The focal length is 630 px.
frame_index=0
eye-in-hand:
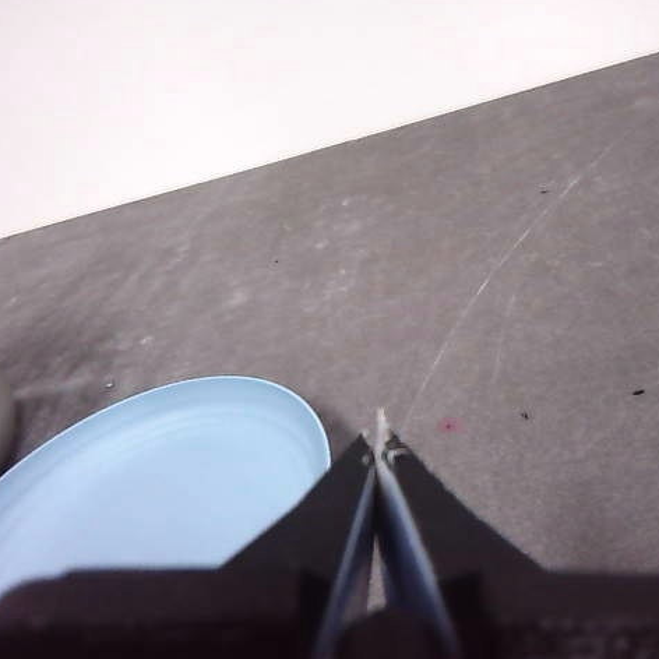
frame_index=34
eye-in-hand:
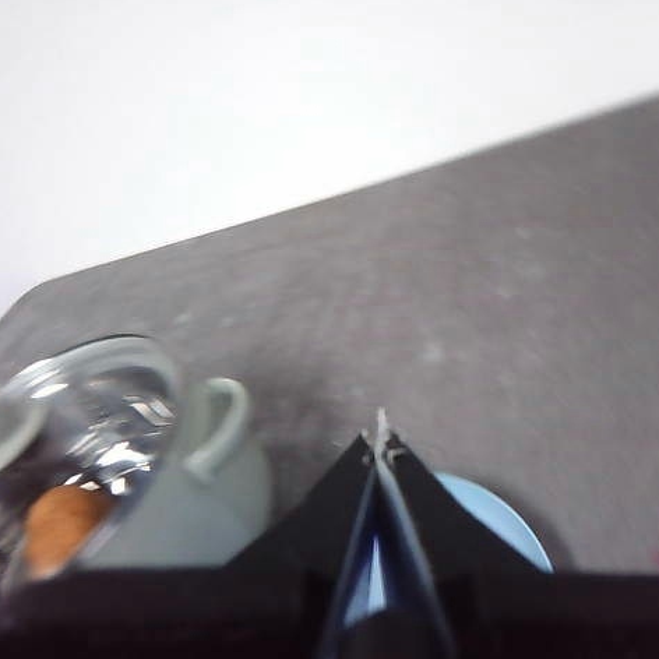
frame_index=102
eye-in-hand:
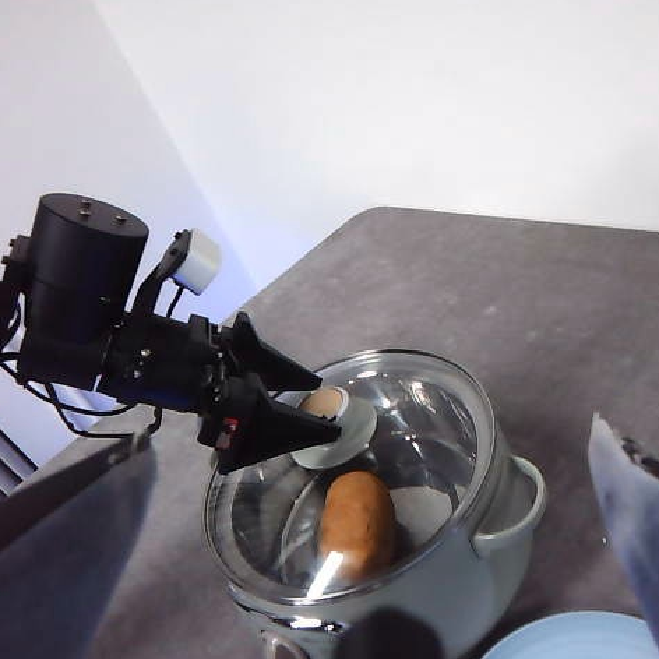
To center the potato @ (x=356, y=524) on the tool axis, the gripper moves 0.016 m to the left and 0.241 m down.
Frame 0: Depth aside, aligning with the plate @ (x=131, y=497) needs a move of 0.126 m to the left and 0.127 m down.
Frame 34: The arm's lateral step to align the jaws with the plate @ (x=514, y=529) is 0.081 m to the right.
